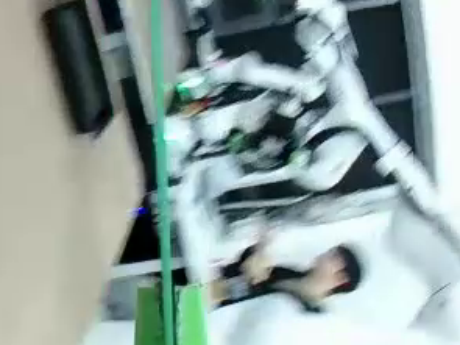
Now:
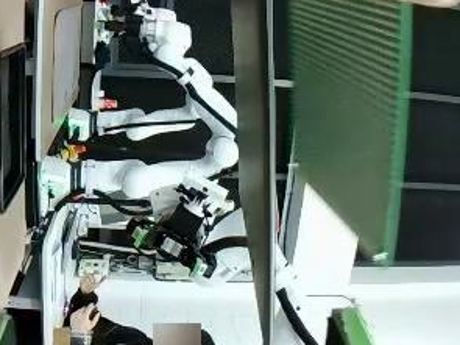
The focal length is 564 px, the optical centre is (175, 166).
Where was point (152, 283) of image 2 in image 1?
[305, 229]
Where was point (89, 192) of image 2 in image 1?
[211, 143]
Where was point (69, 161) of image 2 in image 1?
[186, 118]
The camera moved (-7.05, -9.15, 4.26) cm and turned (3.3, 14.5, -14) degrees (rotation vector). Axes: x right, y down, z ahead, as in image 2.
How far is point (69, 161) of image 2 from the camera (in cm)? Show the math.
Match in image 1: (186, 118)
Lens distortion: small
Without the rotation = (186, 118) rotated by (-3.3, -14.5, 14) degrees = (50, 136)
Shift in y = 136 - 161 = -25 px
Pixels from centre = 136 - 166 = -30 px
Depth = (focal length · move down - pixels from centre · move ahead) / shift = (564 · (-9.15) - (-30) · 4.26) / (-25) = (-5160.6 - (-127.8)) / (-25) = -5032.8 / (-25) = 201.3 cm
